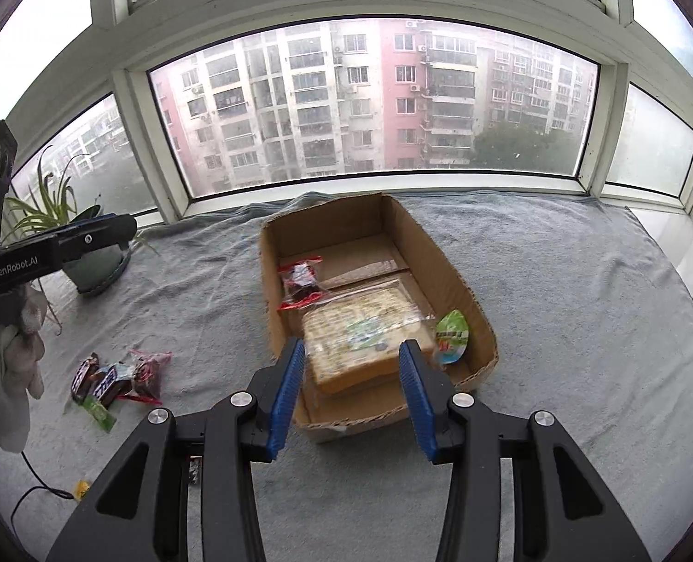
* **est. distance the loose snacks at pixel 117,381 to the spot at 123,377:** 0.012 m
* **additional distance the spot at 336,84 beyond the loose snacks at pixel 117,381:** 0.125 m
* **the spot at 393,194 z distance from camera:** 0.462 m
* **the spot at 237,272 camera range:** 0.371 m
